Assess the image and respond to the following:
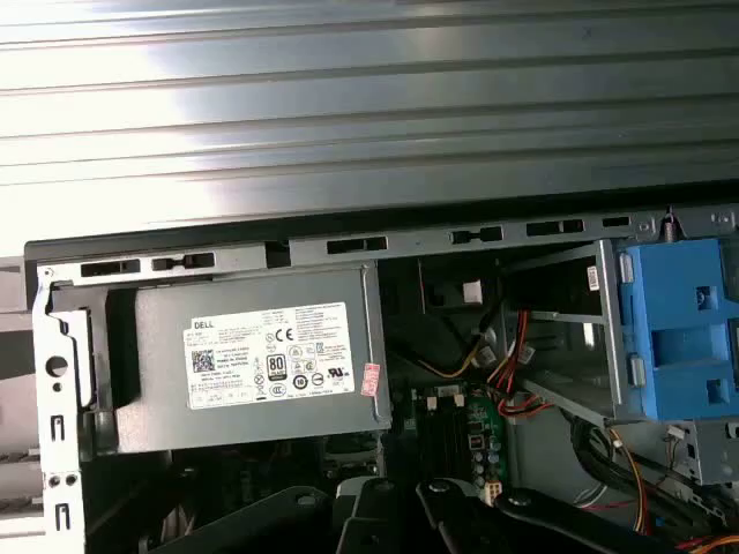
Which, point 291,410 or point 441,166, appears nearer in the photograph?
point 291,410

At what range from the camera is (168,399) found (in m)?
0.212

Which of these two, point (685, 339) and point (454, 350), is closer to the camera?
point (685, 339)

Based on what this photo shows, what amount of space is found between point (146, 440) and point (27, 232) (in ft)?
0.876

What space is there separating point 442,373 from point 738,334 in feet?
0.565

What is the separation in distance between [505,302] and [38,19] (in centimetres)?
45.1

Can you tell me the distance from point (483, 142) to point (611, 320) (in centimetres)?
21.8

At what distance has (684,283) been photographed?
20.6 cm

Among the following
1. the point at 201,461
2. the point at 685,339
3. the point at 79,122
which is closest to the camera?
the point at 685,339

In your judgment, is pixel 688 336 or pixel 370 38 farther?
pixel 370 38

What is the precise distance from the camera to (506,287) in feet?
1.171

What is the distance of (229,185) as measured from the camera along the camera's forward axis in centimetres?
37.7

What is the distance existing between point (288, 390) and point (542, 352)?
227 mm

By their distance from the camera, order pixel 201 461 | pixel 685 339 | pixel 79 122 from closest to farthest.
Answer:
1. pixel 685 339
2. pixel 201 461
3. pixel 79 122

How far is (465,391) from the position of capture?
0.351 metres

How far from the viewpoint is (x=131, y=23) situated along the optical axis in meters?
0.380

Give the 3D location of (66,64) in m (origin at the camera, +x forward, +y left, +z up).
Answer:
(0.378, 0.254, 0.184)

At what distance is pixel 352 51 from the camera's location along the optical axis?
38.2 centimetres

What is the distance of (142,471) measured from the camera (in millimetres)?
273

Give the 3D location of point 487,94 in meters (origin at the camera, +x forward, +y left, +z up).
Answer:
(0.383, -0.100, 0.160)

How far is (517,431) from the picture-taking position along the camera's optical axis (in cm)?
36.6

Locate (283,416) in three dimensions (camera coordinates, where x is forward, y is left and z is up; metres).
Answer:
(0.213, 0.040, -0.062)

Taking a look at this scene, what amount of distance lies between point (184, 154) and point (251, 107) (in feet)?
0.222
